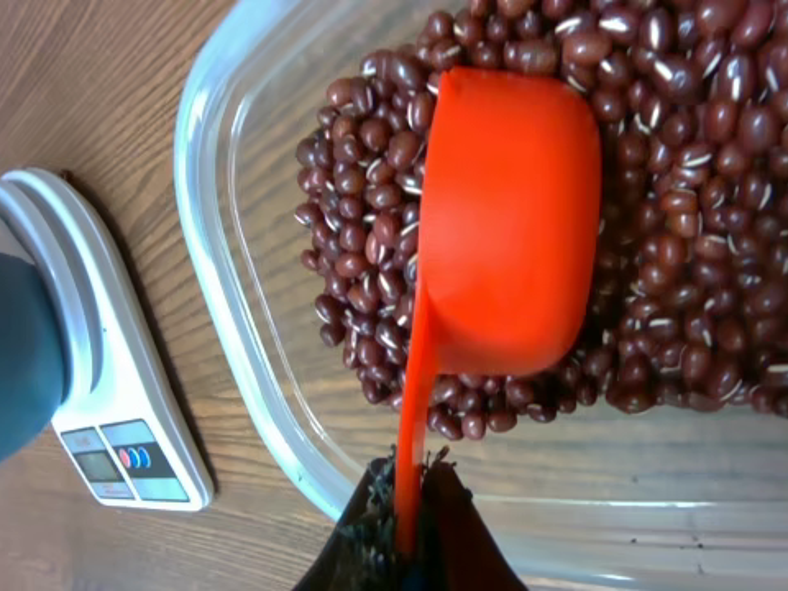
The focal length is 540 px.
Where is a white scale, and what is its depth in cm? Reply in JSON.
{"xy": [120, 427], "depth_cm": 31.2}
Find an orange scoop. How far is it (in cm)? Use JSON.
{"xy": [511, 189], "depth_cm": 9.4}
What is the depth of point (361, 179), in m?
0.13
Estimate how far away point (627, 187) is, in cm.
10.4
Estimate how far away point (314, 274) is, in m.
0.22
